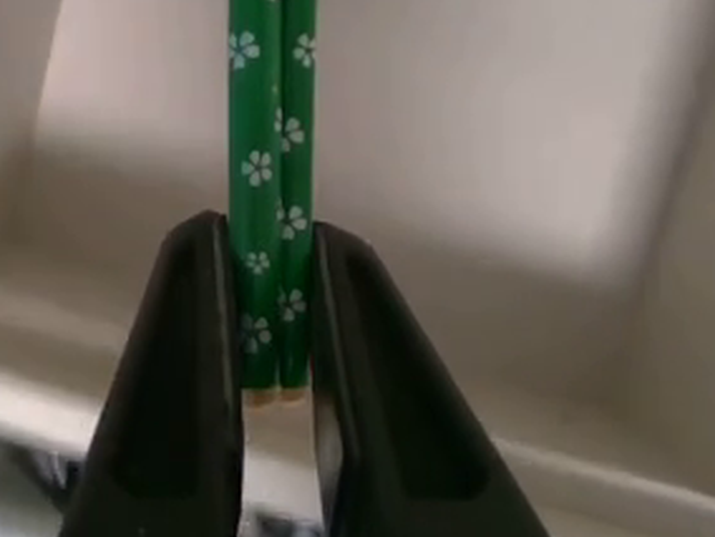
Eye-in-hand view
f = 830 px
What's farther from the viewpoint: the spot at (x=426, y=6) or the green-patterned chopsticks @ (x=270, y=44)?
spot at (x=426, y=6)
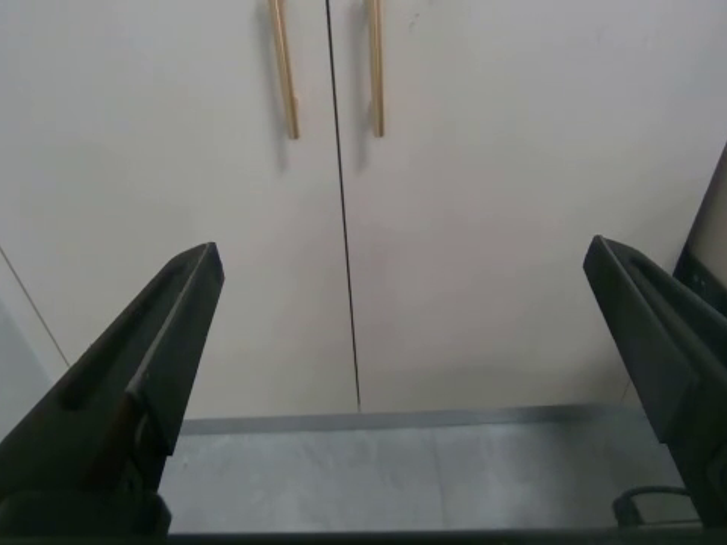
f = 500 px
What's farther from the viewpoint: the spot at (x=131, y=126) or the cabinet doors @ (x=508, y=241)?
cabinet doors @ (x=508, y=241)
